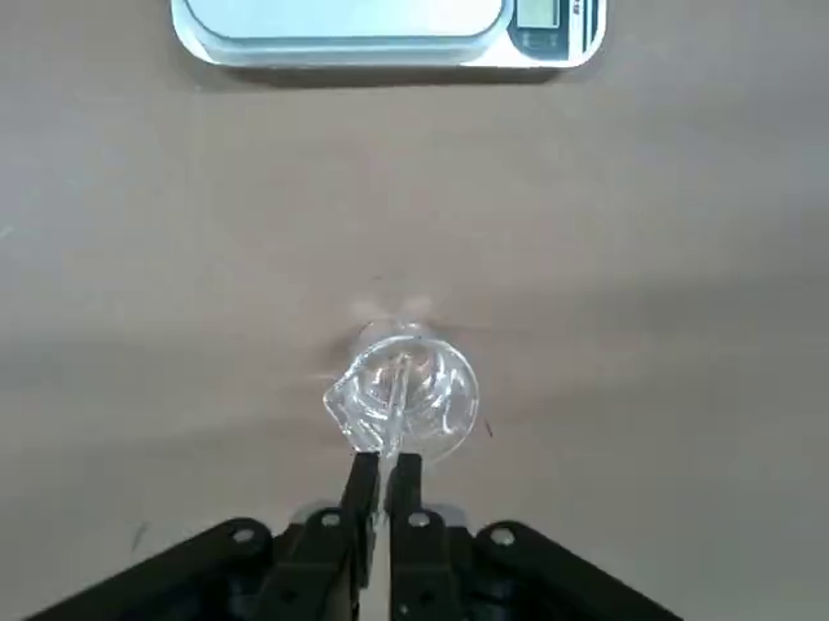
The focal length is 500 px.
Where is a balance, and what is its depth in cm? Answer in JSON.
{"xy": [235, 32], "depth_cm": 21.4}
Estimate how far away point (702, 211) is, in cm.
28.9
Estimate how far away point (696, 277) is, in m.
0.29
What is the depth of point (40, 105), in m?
0.24
